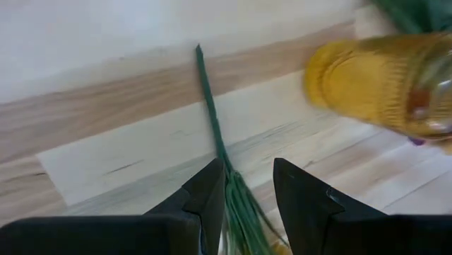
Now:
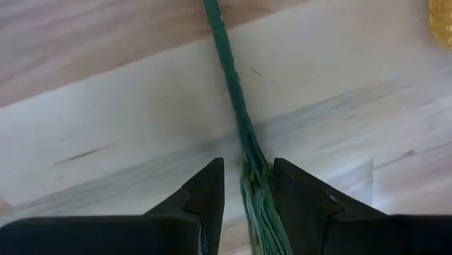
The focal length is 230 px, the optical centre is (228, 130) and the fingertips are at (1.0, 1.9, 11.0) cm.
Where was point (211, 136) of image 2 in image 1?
[200, 154]
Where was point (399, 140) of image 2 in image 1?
[303, 155]
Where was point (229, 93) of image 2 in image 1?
[212, 129]
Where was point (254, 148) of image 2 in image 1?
[226, 160]
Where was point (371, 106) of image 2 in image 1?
[285, 136]
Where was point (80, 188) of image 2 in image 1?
[115, 190]
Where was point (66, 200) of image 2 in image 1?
[104, 200]
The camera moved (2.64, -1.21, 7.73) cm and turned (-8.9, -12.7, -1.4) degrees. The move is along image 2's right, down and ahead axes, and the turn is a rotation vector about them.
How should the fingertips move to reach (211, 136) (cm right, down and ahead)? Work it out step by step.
Same point in image 1: (200, 154)
Lens distortion: small
Corrected for the turn = (200, 154) rotated by (8.9, 12.7, 1.4) degrees = (251, 118)
Disparity in x = 251 - 211 = 40 px
Pixels from centre = 251 - 228 = 23 px
Depth = (focal length × move right - pixels from centre × move ahead) / disparity = (230 × 2.64 - 23 × 7.73) / 40 = (607.2 - 177.79) / 40 = 429.41 / 40 = 10.7 cm
Right of the camera = (x - centre x) × depth / focal length = (211 - 228) × 10.7 / 230 = -0.8 cm
Down from the camera = (y - centre y) × depth / focal length = (136 - 130) × 10.7 / 230 = 0.3 cm
Offset = (right, down, depth) - fingertips = (-0.8, 0.3, 10.7) - (1.0, 1.9, 11.0) = (-1.8, -1.6, -0.3) cm
Between the fingers? maybe
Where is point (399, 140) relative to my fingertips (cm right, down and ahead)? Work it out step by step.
Same point in image 1: (303, 155)
Lens distortion: small
Corrected for the turn = (303, 155) rotated by (8.9, 12.7, 1.4) degrees = (364, 122)
Disparity in x = 364 - 399 = -35 px
Pixels from centre = 364 - 228 = 136 px
Depth = (focal length × move right - pixels from centre × move ahead) / disparity = (230 × 2.64 - 136 × 7.73) / (-35) = (607.2 - 1051.28) / (-35) = -444.08 / (-35) = 12.7 cm
Right of the camera ≈ 9.6 cm
Down from the camera ≈ 0.6 cm
Offset = (right, down, depth) - fingertips = (9.6, 0.6, 12.7) - (1.0, 1.9, 11.0) = (8.6, -1.3, 1.7) cm
Between the fingers? no
